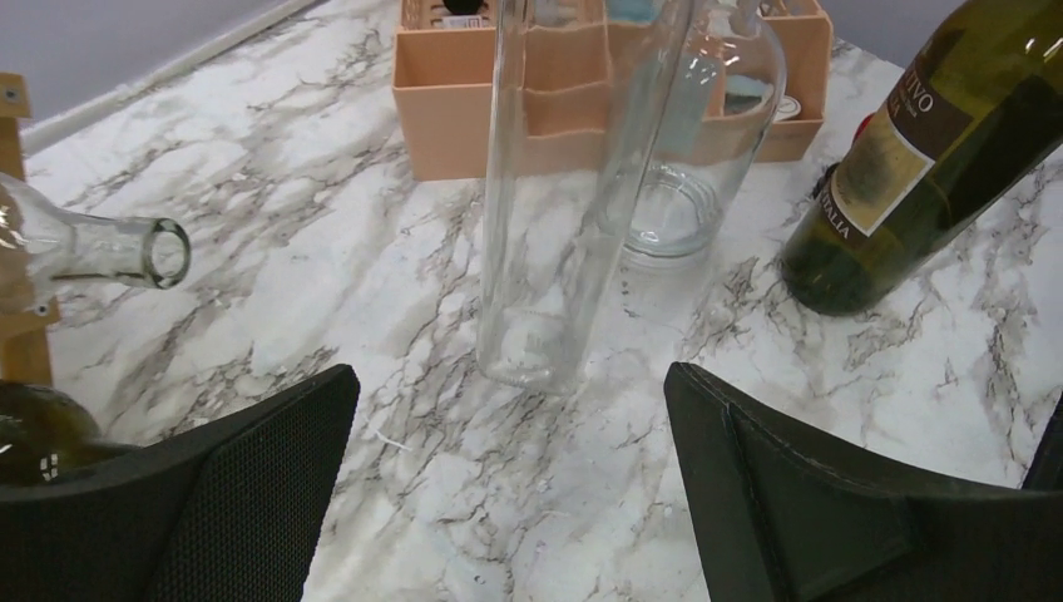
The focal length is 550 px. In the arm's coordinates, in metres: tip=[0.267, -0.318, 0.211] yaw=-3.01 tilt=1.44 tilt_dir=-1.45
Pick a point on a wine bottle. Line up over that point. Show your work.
Wine bottle: pixel (964, 128)
Where the gripper would land: (516, 521)
Gap right in the picture ≈ 0.204 m
Gap up in the picture ≈ 0.133 m
Picture right, in the arm's axes = (cos(yaw), sin(yaw)) = (cos(-3.01), sin(-3.01)) = (-0.991, -0.131)
Picture up, in the arm's axes = (-sin(yaw), cos(yaw)) = (0.131, -0.991)
Move = gap right × picture right + gap up × picture up = 0.204 × (-0.991, -0.131) + 0.133 × (0.131, -0.991) = (-0.185, -0.159) m
New position = tip + move = (0.267, -0.318) + (-0.185, -0.159) = (0.082, -0.477) m
Length of the move = √((-0.185)² + (-0.159)²) = 0.244 m
Lined up before the move (within 0.02 m)? 0.244 ≥ 0.02, so no
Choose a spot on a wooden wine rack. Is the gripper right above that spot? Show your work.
Wooden wine rack: pixel (24, 335)
Where the gripper would land: (516, 521)
Gap right in the picture ≈ -0.250 m
Gap up in the picture ≈ 0.074 m
Picture right, in the arm's axes = (cos(yaw), sin(yaw)) = (cos(-3.01), sin(-3.01)) = (-0.991, -0.131)
Picture up, in the arm's axes = (-sin(yaw), cos(yaw)) = (0.131, -0.991)
Move = gap right × picture right + gap up × picture up = -0.250 × (-0.991, -0.131) + 0.074 × (0.131, -0.991) = (0.257, -0.041) m
New position = tip + move = (0.267, -0.318) + (0.257, -0.041) = (0.524, -0.359) m
Length of the move = √(0.257² + (-0.041)²) = 0.260 m
Lined up (within 0.02 m)? 0.260 ≥ 0.02, so no
